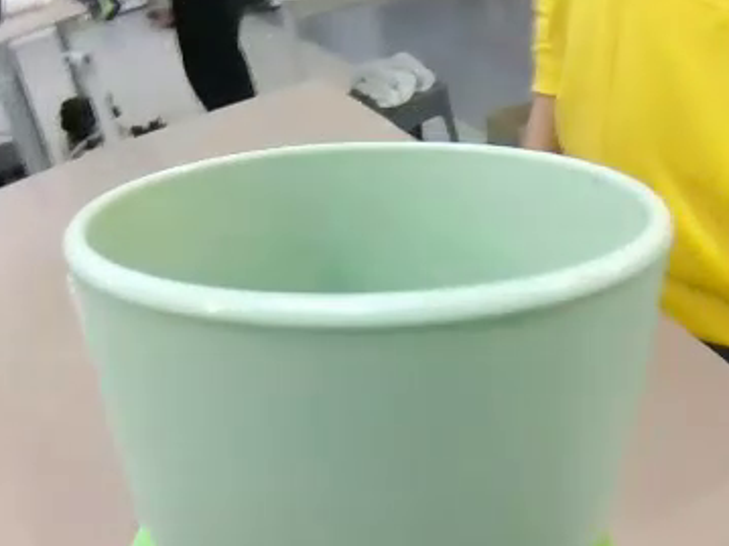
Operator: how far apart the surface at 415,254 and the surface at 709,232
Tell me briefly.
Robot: Straight-line distance, the surface at 415,254 to the surface at 709,232: 51 cm.
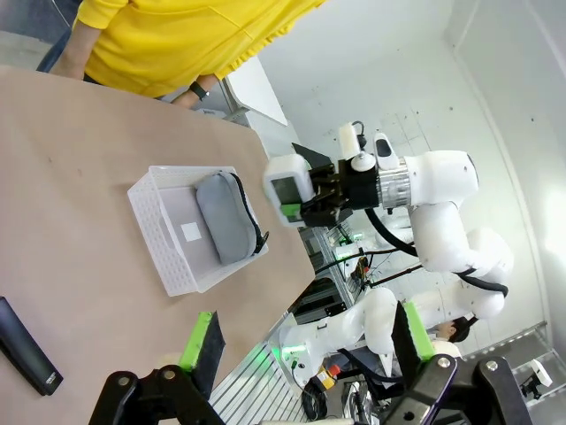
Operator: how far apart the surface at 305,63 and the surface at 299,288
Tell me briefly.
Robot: Straight-line distance, the surface at 305,63 to the surface at 299,288: 228 cm.
